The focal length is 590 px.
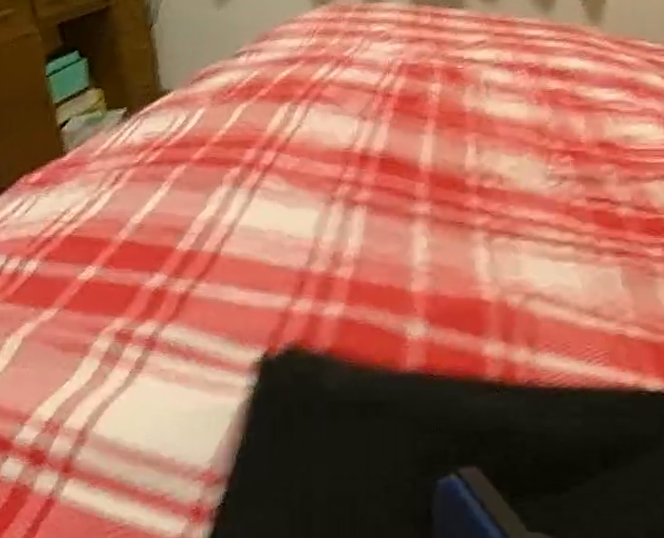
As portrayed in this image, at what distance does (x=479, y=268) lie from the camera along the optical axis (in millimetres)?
315

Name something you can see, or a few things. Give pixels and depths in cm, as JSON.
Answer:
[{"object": "bed", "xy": [301, 248], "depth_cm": 30.6}]

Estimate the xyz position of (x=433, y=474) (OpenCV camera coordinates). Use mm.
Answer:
(33, 61, 168)

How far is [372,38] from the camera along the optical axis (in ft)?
2.95

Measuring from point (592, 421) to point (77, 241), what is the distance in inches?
10.56

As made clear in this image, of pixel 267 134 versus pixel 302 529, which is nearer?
pixel 302 529

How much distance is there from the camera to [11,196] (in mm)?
387

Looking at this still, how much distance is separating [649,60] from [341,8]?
2.296ft

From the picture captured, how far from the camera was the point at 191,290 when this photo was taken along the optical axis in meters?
0.26

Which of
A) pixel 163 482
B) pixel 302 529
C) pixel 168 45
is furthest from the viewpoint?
pixel 168 45

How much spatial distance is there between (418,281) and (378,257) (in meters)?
0.03

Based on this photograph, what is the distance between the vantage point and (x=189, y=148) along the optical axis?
41.7 cm

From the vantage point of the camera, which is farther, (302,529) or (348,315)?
(348,315)

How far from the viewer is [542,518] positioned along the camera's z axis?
0.17 m

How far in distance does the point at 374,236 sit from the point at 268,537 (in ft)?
0.68

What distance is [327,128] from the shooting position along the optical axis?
1.507 ft

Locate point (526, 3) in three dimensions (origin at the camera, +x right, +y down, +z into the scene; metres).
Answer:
(0.812, -1.020, 2.017)

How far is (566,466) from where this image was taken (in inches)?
7.03
